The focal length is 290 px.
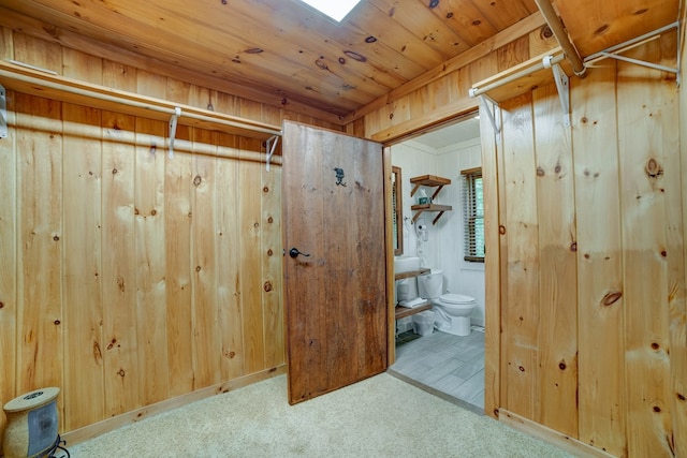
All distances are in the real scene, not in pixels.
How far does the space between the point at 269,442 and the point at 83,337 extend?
1238 mm

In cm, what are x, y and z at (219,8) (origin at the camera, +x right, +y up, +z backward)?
(-63, 112, -145)

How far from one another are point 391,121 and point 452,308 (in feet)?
7.14

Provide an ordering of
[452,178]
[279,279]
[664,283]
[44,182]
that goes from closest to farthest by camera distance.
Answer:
[664,283]
[44,182]
[279,279]
[452,178]

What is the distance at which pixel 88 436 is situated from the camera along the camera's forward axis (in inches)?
65.2

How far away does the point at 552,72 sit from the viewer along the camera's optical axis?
1.42 m

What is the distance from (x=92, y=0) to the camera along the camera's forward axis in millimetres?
1382

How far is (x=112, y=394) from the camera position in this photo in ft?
5.70

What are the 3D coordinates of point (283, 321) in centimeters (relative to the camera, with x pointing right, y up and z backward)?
(-50, -77, -240)

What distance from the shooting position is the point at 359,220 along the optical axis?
2324mm

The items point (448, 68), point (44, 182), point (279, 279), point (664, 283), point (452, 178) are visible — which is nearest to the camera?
point (664, 283)

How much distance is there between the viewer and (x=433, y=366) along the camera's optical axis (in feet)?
8.26

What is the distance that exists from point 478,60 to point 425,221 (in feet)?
7.70

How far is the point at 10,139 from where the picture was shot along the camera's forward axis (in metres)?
1.50

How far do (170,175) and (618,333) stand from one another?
2688 millimetres

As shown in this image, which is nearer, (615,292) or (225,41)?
(615,292)

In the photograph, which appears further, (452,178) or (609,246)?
(452,178)

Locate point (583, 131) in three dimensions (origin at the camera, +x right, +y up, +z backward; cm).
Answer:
(120, 49, -143)

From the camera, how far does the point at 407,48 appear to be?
1.83 m

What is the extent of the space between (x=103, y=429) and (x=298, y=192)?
185cm

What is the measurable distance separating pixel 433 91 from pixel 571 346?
5.96 feet

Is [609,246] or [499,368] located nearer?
[609,246]

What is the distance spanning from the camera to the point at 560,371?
1510 millimetres
